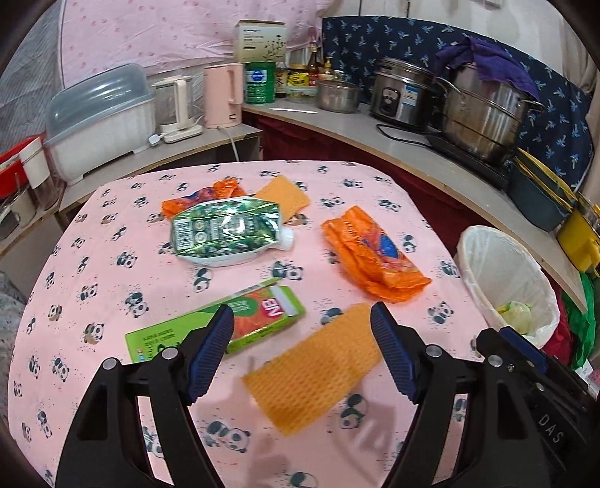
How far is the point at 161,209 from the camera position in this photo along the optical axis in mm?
328

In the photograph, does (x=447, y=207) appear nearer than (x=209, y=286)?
No

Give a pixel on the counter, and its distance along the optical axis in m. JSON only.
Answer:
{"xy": [405, 146], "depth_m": 0.539}

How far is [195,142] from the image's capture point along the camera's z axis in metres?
0.614

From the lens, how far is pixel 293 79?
0.894 metres

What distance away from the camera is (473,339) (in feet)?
0.621

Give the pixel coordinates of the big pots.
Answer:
[484,109]

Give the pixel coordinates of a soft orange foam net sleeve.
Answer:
(315, 372)

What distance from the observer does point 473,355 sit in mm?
175

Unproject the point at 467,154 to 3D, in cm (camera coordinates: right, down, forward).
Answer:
(46.9, -25.0, 48.8)

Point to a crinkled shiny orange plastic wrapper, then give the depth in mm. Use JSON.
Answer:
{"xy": [371, 255], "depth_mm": 258}

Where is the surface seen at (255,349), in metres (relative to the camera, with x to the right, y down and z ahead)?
(-0.041, 0.094, 0.188)

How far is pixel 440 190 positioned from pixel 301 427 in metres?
0.474

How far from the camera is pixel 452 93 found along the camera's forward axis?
1.444 ft

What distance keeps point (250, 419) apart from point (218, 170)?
419 mm

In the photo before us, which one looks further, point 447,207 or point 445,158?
point 445,158

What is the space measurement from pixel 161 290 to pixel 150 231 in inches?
4.60

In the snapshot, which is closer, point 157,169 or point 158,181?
point 158,181

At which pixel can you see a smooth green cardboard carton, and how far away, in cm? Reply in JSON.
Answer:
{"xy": [255, 318], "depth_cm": 18.9}

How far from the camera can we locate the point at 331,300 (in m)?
0.230

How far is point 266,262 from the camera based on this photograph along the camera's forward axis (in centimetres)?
26.4

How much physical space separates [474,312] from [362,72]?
1210 mm

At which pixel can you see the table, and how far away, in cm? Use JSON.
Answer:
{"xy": [113, 240], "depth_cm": 26.8}
